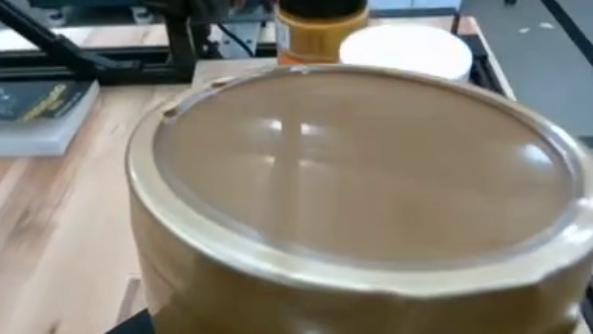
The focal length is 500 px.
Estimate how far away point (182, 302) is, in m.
0.061
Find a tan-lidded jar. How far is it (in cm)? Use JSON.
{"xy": [364, 288], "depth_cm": 5.0}
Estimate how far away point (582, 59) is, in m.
2.193
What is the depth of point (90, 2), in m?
2.477
